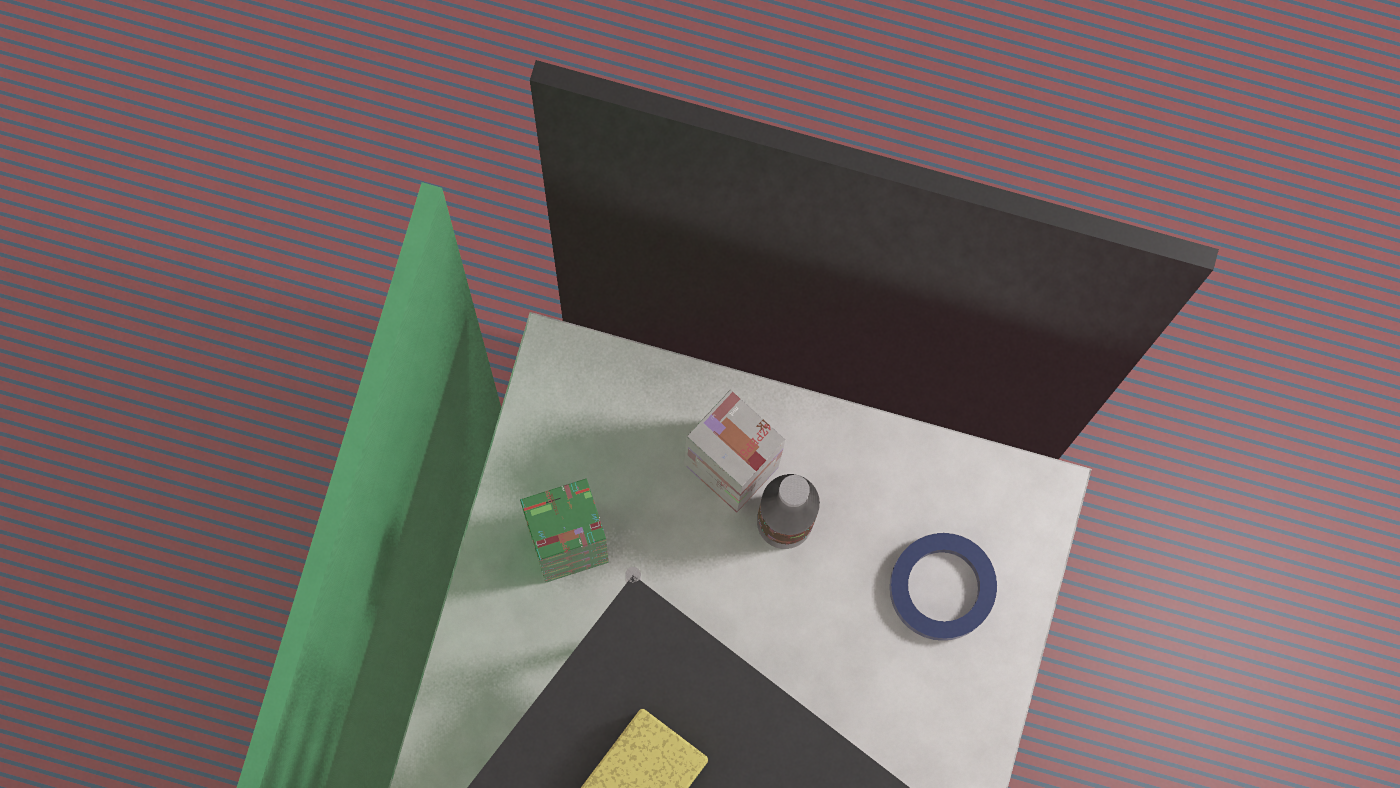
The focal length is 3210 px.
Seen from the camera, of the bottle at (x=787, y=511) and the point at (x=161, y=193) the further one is the point at (x=161, y=193).
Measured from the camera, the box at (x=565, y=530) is 321 cm away.
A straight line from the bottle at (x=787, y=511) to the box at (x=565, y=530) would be 22 cm long.
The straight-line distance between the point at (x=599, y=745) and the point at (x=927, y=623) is 65 cm.
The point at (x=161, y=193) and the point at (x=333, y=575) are 144 cm apart.
